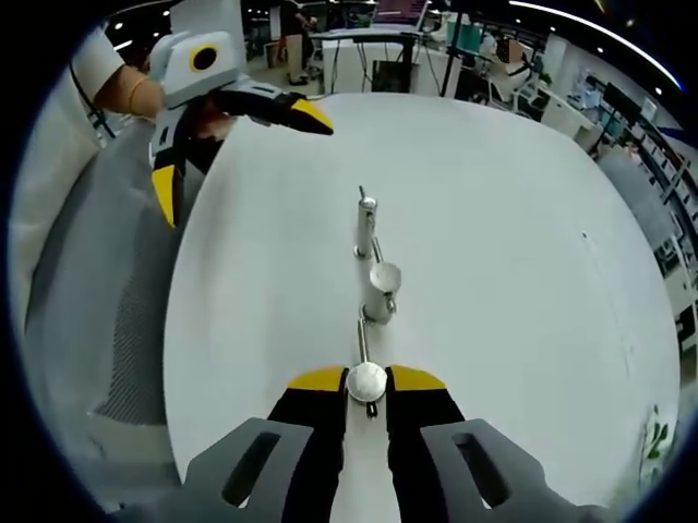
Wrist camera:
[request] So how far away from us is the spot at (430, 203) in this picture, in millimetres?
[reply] Estimated at 250 millimetres.
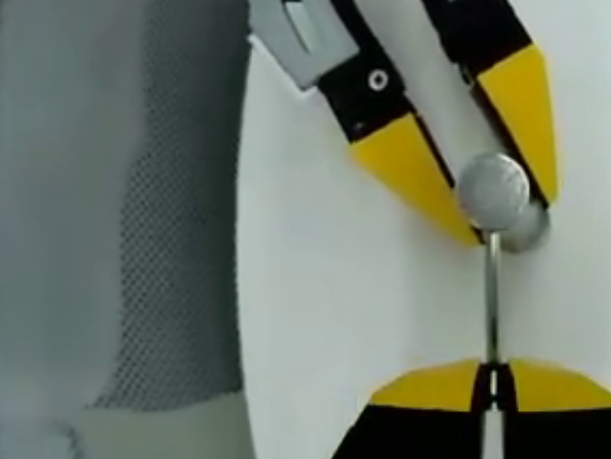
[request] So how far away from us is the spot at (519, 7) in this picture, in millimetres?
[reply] Estimated at 167 millimetres.
